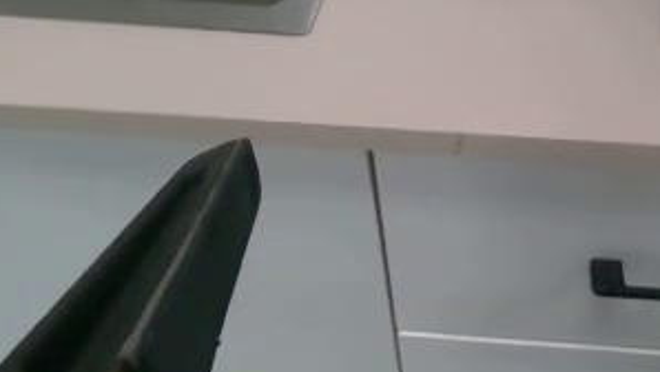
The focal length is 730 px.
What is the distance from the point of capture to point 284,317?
0.538m

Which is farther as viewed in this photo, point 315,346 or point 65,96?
point 315,346

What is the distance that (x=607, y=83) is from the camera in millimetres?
357

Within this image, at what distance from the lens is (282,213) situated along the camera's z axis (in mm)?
433

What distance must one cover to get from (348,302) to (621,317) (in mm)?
188

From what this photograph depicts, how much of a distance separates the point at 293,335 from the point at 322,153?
8.62 inches

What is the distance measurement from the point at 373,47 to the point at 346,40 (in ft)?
0.050

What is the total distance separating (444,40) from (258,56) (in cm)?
9.9

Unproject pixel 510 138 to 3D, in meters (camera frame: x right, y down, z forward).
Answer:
(0.089, -0.023, 0.347)

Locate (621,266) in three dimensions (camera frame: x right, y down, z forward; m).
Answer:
(0.178, 0.050, 0.419)

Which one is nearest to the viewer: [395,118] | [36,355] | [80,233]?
[36,355]

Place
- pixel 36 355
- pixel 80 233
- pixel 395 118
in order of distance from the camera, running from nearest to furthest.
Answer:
1. pixel 36 355
2. pixel 395 118
3. pixel 80 233

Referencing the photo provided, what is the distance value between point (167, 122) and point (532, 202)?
7.63 inches

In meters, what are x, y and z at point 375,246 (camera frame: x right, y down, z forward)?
(0.029, 0.038, 0.446)

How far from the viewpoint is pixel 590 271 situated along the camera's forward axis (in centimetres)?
43.0

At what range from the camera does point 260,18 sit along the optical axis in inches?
16.28

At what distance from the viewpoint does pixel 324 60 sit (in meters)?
0.390

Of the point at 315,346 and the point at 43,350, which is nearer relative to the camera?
the point at 43,350

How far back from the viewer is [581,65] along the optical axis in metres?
0.367

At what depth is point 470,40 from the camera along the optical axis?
38.7 centimetres

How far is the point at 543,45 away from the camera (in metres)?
0.378

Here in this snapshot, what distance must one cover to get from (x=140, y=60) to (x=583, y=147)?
0.234 m
